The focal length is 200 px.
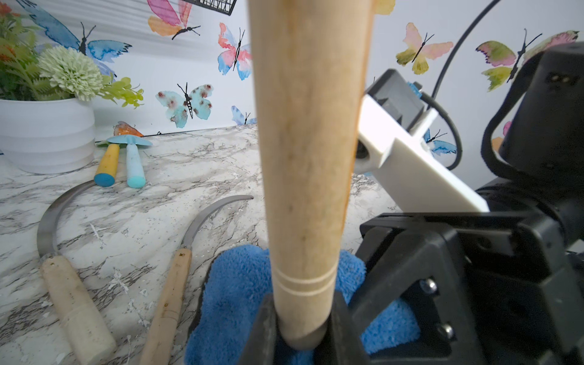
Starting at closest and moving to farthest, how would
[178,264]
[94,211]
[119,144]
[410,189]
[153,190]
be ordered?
[410,189]
[178,264]
[94,211]
[153,190]
[119,144]

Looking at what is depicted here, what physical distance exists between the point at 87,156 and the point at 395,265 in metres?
0.485

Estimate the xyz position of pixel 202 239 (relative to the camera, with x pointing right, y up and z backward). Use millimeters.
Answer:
(-139, -76, -308)

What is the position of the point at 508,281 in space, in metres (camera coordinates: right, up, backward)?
(0.082, -0.034, -0.078)

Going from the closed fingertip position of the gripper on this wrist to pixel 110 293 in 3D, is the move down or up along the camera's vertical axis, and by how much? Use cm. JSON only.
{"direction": "down", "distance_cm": 6.1}

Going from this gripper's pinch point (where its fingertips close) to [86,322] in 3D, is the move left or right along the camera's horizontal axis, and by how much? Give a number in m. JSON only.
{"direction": "left", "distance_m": 0.191}

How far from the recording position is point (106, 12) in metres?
0.371

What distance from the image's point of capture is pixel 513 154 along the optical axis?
11.8 centimetres

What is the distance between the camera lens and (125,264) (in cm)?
25.3

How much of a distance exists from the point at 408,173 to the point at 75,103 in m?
0.434

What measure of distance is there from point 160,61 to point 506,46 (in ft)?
2.472

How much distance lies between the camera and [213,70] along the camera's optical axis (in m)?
0.557

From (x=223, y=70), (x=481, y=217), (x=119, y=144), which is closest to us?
(x=481, y=217)

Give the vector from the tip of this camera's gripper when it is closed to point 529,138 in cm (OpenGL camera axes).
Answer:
(12.5, 7.4, -1.4)

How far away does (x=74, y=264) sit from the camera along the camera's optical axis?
240 millimetres

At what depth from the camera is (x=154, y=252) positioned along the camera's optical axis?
0.274 m

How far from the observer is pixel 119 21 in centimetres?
38.9

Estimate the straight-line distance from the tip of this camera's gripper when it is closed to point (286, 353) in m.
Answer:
0.031

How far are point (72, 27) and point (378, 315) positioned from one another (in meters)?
0.583

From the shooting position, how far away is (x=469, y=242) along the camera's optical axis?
0.092 m

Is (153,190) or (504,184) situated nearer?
(504,184)

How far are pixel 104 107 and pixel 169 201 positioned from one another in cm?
27.2

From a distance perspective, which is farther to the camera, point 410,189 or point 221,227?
point 221,227

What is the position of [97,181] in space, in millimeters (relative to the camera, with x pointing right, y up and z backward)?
(-311, 6, -322)

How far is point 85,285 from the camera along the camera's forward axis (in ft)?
0.746

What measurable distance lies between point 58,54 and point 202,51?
0.303 meters

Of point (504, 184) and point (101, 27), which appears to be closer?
point (504, 184)
